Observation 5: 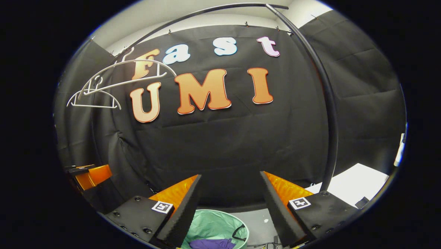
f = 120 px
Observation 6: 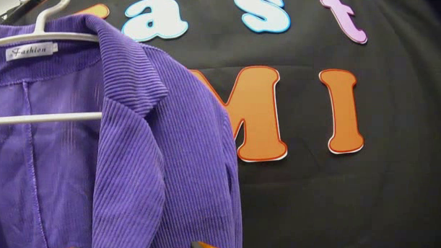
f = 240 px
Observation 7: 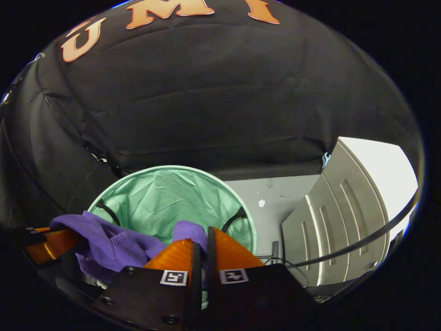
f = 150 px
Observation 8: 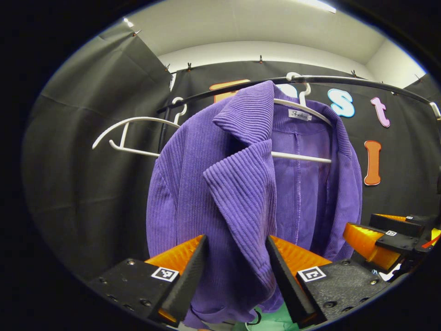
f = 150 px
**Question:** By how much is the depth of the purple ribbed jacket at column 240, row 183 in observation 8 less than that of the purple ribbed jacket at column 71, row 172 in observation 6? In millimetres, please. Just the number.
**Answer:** 90

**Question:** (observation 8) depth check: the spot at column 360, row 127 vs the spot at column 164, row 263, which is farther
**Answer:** spot at column 360, row 127

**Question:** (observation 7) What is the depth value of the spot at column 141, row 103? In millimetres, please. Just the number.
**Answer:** 554

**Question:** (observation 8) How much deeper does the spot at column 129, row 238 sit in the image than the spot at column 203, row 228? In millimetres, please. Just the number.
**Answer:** 380

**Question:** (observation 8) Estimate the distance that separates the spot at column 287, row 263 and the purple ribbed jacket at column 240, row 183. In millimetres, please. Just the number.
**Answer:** 73

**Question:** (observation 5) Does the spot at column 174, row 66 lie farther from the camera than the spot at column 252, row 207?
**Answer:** No

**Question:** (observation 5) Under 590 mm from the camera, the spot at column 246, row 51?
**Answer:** No

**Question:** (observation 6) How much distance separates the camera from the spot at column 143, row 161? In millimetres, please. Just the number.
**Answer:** 186

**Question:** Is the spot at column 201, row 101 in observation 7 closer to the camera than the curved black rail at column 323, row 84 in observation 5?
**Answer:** Yes

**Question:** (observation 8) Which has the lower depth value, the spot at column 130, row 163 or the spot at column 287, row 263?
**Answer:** spot at column 287, row 263

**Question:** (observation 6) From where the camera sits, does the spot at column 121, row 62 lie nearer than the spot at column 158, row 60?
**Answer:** Yes

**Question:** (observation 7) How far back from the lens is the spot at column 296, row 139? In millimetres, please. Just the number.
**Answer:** 853

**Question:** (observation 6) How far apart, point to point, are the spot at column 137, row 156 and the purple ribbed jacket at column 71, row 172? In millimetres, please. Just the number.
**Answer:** 82

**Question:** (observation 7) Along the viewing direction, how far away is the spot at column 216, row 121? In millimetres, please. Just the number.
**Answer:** 708

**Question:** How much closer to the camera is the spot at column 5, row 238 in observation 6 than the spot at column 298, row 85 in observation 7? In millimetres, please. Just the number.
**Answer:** 428

